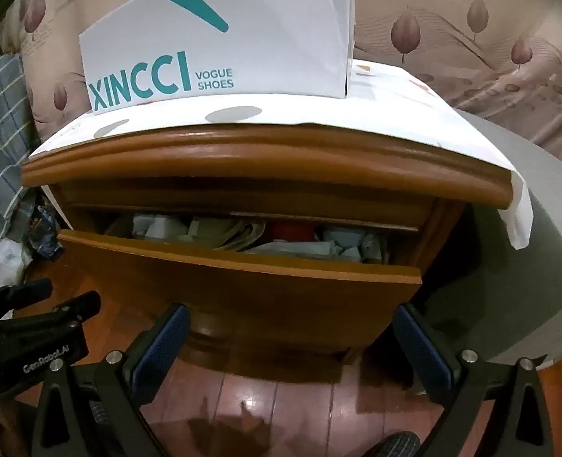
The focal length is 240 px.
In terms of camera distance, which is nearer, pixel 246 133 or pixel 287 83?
pixel 246 133

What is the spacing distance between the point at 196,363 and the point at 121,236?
337mm

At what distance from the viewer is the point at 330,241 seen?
0.896ft

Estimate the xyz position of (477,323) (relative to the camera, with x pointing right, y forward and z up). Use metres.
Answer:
(0.237, 0.204, -0.114)

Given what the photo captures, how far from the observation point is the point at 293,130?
0.369 ft

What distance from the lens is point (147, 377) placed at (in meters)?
0.07

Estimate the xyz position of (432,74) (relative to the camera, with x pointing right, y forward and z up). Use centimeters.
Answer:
(30.8, 35.4, 32.3)

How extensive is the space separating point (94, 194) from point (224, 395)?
1.477ft

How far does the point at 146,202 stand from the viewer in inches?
7.90

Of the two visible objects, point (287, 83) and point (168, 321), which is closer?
point (168, 321)

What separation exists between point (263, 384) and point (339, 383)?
16.2 centimetres

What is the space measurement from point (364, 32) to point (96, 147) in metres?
0.48

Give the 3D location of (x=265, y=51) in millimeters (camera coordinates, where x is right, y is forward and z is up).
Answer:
(-12, 134, 122)

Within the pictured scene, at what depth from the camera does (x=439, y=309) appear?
1.002ft

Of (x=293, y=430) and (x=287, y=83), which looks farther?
(x=293, y=430)

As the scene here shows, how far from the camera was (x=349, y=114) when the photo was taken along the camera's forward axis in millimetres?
120

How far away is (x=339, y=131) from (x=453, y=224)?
0.13m

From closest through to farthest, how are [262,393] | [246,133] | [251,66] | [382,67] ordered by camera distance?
1. [246,133]
2. [251,66]
3. [382,67]
4. [262,393]

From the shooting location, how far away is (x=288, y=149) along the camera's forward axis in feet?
0.38

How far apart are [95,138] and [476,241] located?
410mm

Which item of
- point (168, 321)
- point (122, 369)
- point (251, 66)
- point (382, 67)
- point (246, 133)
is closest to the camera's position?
point (122, 369)

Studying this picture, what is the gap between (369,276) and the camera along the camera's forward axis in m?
0.17

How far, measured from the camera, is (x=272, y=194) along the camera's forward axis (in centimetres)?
17.3
